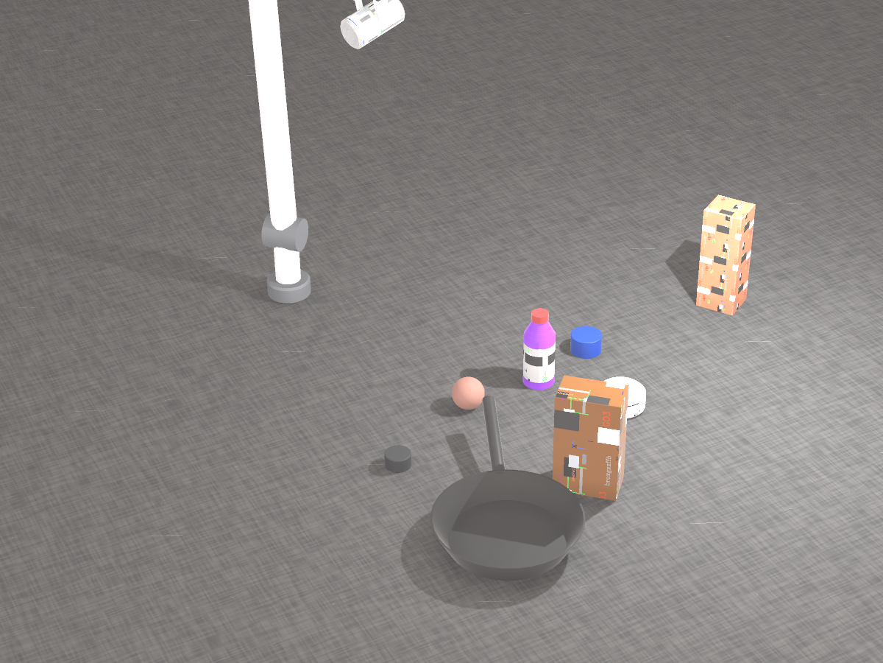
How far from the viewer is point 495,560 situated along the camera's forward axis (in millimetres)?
2657

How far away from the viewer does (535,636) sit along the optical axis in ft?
8.276

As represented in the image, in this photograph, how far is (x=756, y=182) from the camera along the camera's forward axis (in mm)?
3670

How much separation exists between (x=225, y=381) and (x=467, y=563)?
682 mm

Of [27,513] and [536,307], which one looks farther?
[536,307]

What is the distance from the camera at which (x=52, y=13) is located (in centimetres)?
447.6

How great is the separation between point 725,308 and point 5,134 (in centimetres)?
170.0

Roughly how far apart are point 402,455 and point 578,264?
28.62 inches

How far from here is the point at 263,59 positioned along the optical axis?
3010mm

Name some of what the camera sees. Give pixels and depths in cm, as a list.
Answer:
- bottle [538,351]: 299.8 cm
- cylinder [397,459]: 283.9 cm

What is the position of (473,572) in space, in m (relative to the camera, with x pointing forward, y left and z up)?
(2.636, -0.049, -0.367)

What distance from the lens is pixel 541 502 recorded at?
108.86 inches

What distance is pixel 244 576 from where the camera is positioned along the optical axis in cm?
264.0

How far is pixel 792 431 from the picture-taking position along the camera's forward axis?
293.2cm

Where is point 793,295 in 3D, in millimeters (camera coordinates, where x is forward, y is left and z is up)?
(3294, -669, 69)

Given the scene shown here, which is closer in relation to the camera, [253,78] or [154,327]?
[154,327]

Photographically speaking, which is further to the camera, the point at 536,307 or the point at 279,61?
the point at 536,307

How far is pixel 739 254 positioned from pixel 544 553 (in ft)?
2.597
